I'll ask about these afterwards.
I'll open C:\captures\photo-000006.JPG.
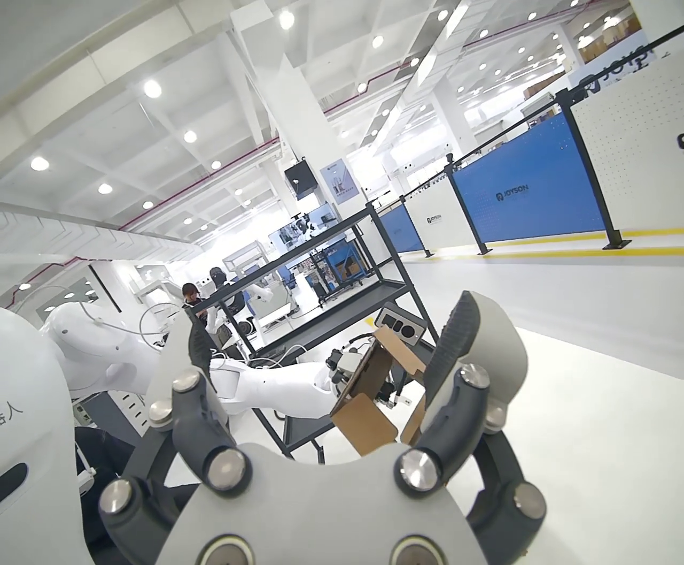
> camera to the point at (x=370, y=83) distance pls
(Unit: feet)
16.7 feet
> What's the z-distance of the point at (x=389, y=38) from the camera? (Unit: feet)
14.2 feet
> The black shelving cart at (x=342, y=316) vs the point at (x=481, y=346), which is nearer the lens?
the point at (x=481, y=346)
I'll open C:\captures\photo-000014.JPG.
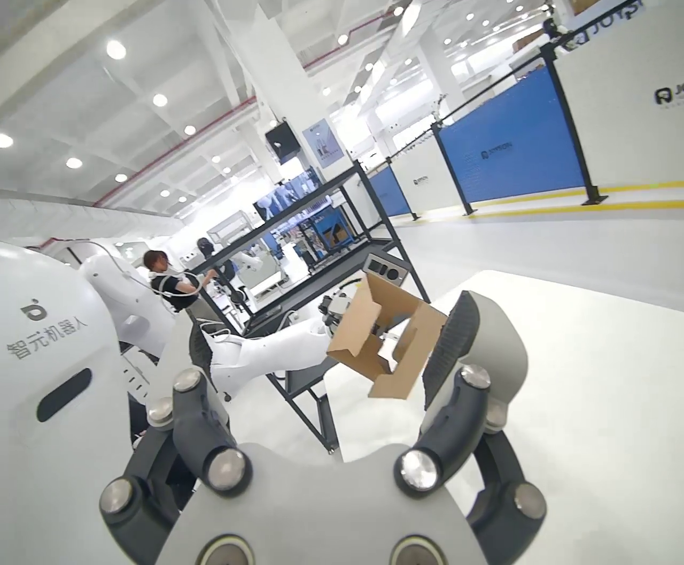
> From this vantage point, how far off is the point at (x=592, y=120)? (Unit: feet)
4.7 feet
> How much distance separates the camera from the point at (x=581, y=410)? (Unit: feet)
1.1 feet
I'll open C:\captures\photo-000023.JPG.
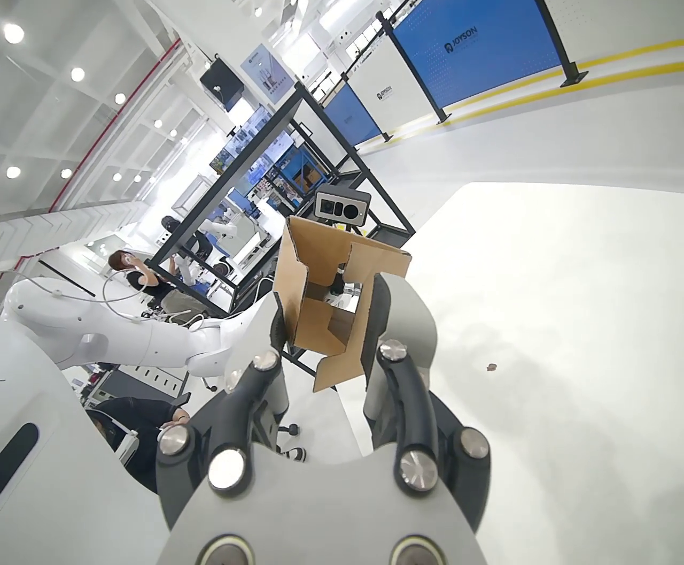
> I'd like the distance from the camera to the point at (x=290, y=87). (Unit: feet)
10.1 feet
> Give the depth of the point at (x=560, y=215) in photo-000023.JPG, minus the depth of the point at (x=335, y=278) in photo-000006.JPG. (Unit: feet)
-10.4 feet
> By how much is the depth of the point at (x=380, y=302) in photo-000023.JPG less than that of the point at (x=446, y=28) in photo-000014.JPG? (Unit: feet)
14.6 feet
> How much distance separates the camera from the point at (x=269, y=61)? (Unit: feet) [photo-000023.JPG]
9.7 feet
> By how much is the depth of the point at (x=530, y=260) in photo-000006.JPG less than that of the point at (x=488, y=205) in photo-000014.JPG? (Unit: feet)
1.4 feet
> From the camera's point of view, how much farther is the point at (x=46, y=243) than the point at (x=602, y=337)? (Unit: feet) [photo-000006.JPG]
9.2 feet
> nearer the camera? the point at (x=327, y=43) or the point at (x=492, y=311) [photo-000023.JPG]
the point at (x=492, y=311)
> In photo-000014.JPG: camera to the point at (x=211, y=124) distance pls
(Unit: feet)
17.4 feet
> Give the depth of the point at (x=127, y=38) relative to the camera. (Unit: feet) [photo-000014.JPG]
10.7 feet
